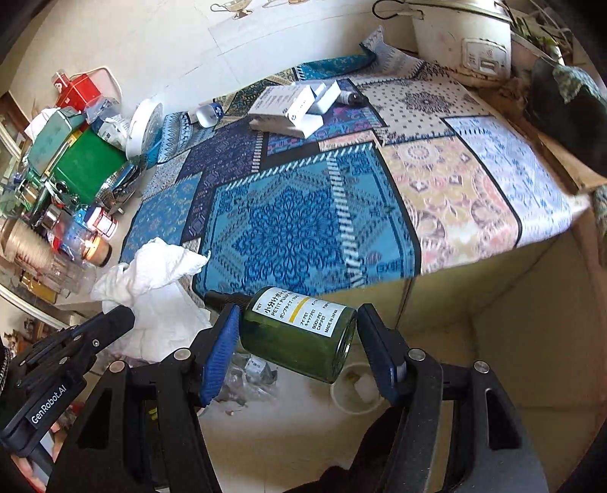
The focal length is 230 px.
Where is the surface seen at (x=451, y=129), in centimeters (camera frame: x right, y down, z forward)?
(23.2, -18.1, 25.8)

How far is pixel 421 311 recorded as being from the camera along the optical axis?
0.462m

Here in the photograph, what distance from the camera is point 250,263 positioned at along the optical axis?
0.824ft

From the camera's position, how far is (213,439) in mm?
794

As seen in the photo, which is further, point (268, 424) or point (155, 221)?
point (268, 424)

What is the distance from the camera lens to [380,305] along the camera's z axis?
0.398 metres

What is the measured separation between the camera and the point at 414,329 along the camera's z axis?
2.142 ft

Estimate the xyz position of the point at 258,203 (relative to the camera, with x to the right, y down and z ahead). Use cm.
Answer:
(-5.0, -6.1, 29.7)

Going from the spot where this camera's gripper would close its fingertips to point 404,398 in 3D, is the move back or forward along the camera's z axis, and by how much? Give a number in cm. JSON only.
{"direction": "back", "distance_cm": 7.0}

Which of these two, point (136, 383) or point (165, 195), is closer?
point (136, 383)

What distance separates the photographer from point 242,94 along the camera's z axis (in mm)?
515

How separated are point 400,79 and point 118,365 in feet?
2.007

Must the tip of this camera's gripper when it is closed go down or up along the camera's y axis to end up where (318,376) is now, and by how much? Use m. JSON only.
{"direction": "down", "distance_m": 0.022}

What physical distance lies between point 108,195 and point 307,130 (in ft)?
1.527

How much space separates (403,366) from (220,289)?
22.0 centimetres

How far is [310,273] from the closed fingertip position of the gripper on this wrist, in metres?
0.099

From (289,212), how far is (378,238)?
0.354ft

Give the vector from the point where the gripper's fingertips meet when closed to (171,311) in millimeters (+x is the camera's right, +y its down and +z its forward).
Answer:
(-90, 7, 16)

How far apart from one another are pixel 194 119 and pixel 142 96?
209mm

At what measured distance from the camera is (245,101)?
0.535m

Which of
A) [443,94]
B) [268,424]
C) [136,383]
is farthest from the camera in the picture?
[268,424]

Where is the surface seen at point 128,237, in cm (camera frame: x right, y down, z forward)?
(-35.3, -2.8, 39.6)

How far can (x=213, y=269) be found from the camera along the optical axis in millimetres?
267

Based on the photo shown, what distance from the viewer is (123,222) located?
17.58 inches

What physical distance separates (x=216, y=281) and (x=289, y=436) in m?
0.876

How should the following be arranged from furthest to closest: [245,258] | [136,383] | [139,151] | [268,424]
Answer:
1. [268,424]
2. [139,151]
3. [245,258]
4. [136,383]

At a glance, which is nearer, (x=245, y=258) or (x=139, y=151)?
(x=245, y=258)
